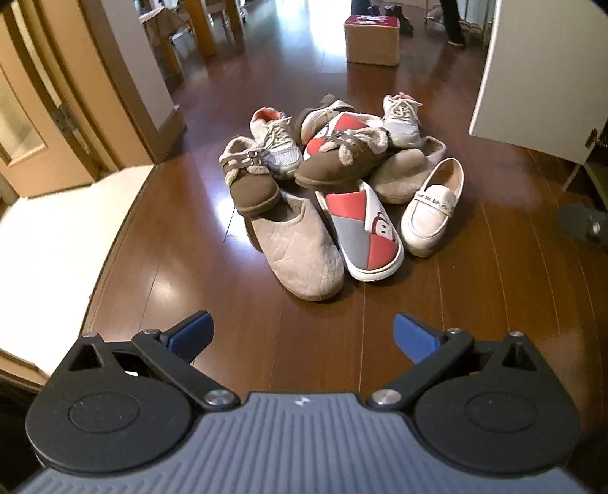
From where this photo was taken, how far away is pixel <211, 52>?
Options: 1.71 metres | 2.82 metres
1.71 metres
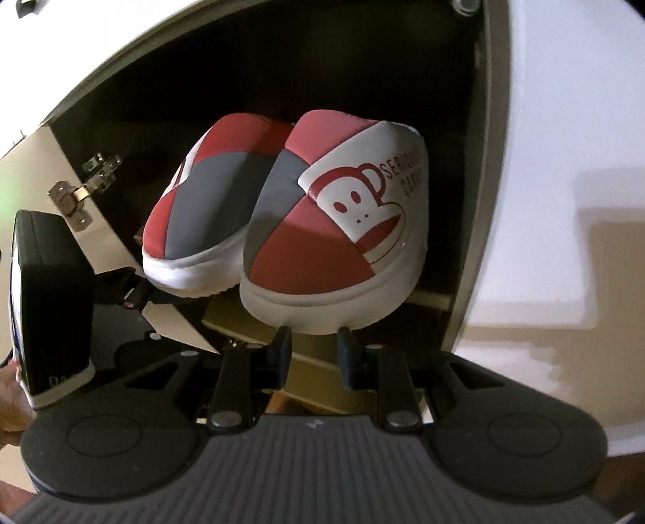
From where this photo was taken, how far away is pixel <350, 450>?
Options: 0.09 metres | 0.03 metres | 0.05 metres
0.05 metres
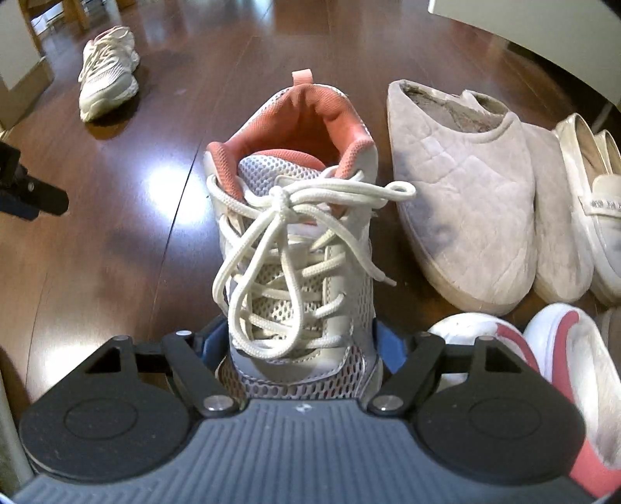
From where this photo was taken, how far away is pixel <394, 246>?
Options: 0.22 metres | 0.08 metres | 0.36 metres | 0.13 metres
0.22 metres
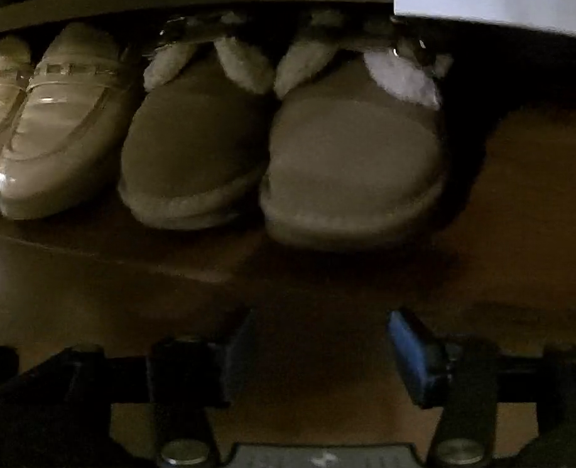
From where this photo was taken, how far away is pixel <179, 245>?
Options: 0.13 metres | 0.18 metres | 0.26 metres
0.26 metres
